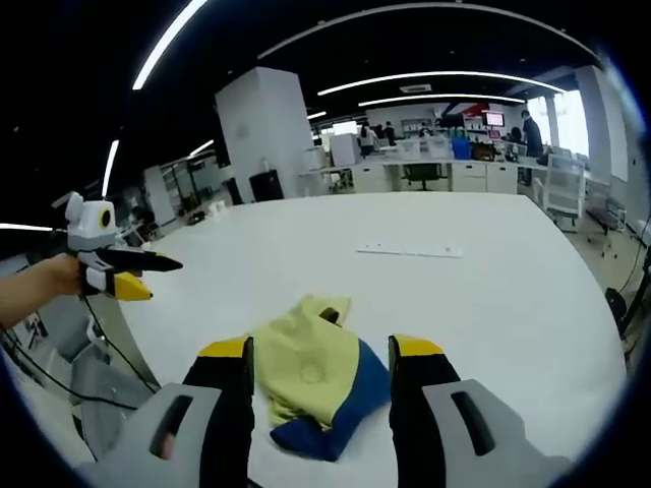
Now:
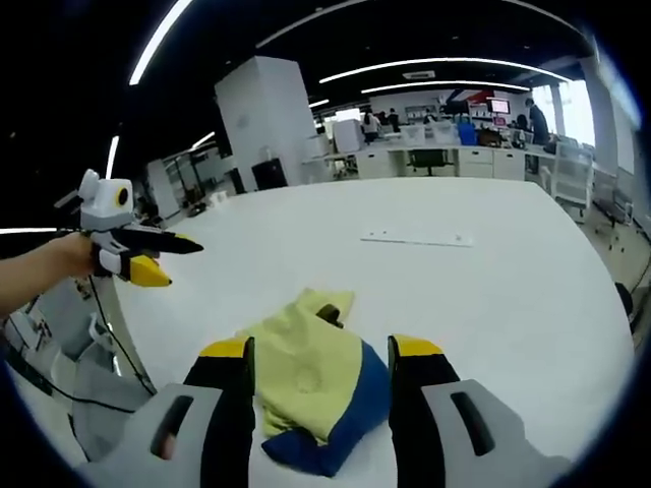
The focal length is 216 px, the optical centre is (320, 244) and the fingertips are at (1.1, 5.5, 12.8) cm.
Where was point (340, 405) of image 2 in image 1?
[341, 393]
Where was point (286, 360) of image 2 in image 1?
[292, 356]
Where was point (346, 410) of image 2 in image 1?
[347, 397]
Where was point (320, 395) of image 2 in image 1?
[323, 386]
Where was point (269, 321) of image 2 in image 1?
[275, 322]
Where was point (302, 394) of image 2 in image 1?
[308, 385]
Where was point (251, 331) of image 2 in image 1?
[253, 332]
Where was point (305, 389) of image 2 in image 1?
[310, 381]
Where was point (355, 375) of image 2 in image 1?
[354, 368]
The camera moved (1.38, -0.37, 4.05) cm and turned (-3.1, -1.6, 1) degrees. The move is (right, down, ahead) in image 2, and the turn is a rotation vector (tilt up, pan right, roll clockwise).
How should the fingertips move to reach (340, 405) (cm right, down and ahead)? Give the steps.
Match in image 1: (341, 393)
Lens distortion: too large to triangulate
Depth by eye ≈ 18.3 cm
Right of the camera ≈ 2.1 cm
Down from the camera ≈ 17.3 cm
From the fingertips = (right, down, depth) − fingertips = (2.1, 17.3, 18.3) − (1.1, 5.5, 12.8) = (1.0, 11.8, 5.5) cm
Between the fingers? no
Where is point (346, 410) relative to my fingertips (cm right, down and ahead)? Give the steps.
Match in image 1: (347, 397)
Lens distortion: too large to triangulate
Depth by eye ≈ 17.6 cm
Right of the camera ≈ 2.8 cm
Down from the camera ≈ 17.5 cm
From the fingertips = (right, down, depth) − fingertips = (2.8, 17.5, 17.6) − (1.1, 5.5, 12.8) = (1.7, 12.0, 4.8) cm
Between the fingers? no
